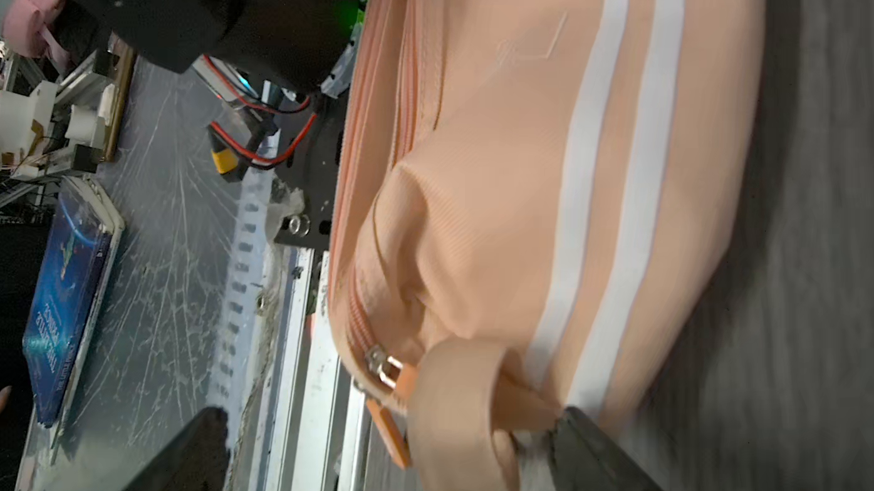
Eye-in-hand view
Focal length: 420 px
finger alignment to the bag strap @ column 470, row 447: right: 1.7 cm; down: 0.4 cm
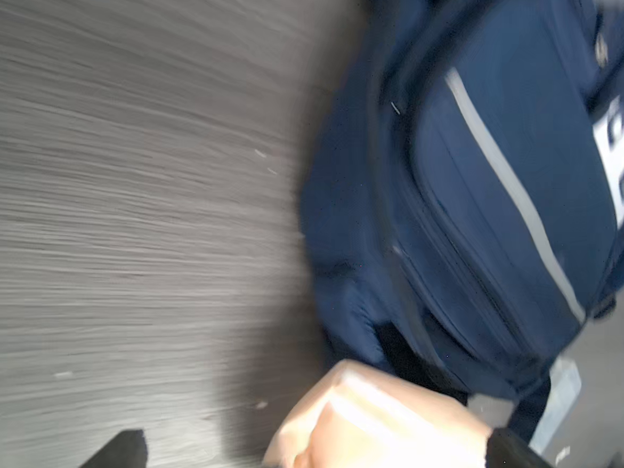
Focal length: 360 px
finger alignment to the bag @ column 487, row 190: right: 12.2 cm; up: 1.5 cm
